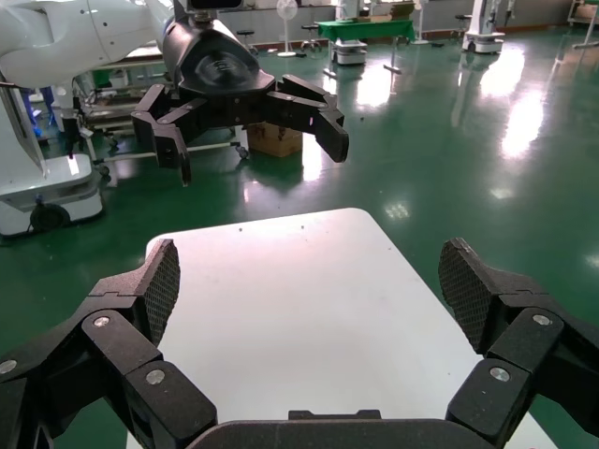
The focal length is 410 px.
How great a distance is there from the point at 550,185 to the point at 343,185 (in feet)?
4.28

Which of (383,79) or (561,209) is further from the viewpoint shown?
(383,79)

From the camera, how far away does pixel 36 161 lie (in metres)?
2.09

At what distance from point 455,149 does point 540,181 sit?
657 millimetres

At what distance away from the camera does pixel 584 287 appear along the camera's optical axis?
1782 millimetres

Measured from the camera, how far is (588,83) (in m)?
4.88

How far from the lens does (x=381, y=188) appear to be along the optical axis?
2.60 meters

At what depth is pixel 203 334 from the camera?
738 mm

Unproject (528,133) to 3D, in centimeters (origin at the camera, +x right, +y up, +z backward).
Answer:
(188.8, 75.4, -345.8)

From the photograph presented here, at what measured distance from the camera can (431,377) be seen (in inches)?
25.90

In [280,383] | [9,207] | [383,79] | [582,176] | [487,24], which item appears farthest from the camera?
[487,24]

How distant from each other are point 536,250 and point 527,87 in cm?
348.6

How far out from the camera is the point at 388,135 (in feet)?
11.21

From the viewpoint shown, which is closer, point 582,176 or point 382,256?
point 382,256

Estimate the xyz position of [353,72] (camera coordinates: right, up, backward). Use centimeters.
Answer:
(70.4, 201.1, -545.5)

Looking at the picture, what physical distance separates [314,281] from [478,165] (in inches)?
95.36

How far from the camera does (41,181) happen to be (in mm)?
2097

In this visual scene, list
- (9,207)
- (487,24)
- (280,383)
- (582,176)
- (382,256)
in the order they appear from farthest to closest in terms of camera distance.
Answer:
1. (487,24)
2. (582,176)
3. (9,207)
4. (382,256)
5. (280,383)

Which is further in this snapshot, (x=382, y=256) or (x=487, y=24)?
(x=487, y=24)

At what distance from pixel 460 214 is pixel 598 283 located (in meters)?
0.72

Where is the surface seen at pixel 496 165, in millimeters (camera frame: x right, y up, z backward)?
(1363, 412, -2895)

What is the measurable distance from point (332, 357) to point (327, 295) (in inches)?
6.22

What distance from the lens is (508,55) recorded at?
20.748 ft
